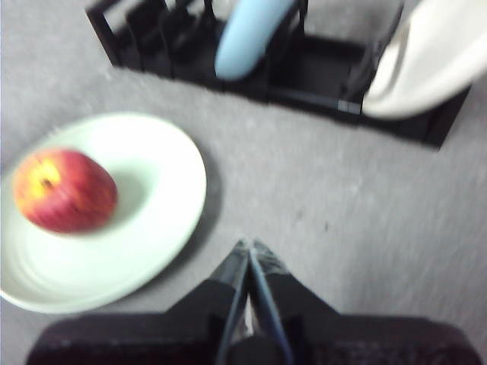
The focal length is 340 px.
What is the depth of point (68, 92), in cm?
42.6
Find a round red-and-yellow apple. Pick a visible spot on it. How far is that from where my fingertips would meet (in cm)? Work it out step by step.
Where the fingertips would meet: pixel (249, 247), depth ≈ 13.4 cm
Round red-and-yellow apple: pixel (65, 193), depth ≈ 25.2 cm
Ahead = object depth - fingertip depth = 25.2 - 13.4 = 11.8 cm
Right of the fingertips ≈ -13.5 cm
Down from the fingertips ≈ -1.7 cm
Total distance = √(ahead² + right² + down²) = √(11.8² + (-13.5)² + (-1.7)²) = 18.0 cm
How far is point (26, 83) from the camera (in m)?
0.444
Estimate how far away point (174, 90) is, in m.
0.408
